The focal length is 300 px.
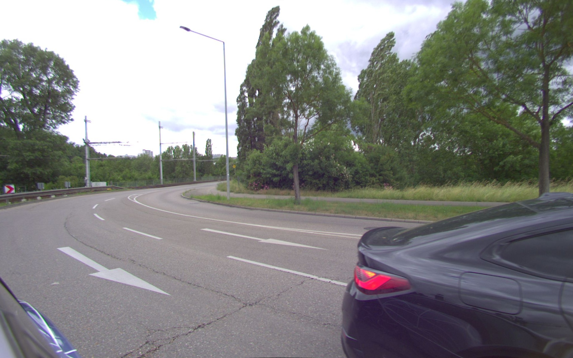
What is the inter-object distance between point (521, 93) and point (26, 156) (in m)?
60.8

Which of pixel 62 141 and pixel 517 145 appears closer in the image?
pixel 517 145

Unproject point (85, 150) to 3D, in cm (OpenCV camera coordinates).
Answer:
(-3031, -411, 4590)

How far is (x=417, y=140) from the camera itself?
3423 centimetres

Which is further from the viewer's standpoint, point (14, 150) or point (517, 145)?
point (14, 150)

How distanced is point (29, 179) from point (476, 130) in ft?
214

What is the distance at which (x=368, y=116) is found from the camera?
15.8m

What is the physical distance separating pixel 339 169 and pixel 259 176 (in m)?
8.40

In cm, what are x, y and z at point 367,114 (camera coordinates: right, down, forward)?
(444, -323, 1549)

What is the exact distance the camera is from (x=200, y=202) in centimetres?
2279

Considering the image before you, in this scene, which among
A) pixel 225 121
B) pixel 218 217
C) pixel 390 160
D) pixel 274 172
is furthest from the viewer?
pixel 390 160

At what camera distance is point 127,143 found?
1784 inches

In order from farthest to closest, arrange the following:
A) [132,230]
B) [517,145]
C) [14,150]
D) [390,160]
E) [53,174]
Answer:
[53,174]
[14,150]
[517,145]
[390,160]
[132,230]

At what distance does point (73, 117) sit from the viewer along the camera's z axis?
58.5m

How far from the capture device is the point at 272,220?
12.5 m

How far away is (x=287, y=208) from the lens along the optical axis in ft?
52.1

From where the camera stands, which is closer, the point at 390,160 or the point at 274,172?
the point at 274,172

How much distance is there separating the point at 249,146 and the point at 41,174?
1404 inches

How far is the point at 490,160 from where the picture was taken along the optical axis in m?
35.2

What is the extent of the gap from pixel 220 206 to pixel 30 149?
46240 mm

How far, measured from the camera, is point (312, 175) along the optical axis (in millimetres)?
25546

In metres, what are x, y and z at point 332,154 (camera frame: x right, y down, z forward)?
(4.21, -1.91, 24.94)

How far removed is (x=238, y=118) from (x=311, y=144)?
84.7 ft
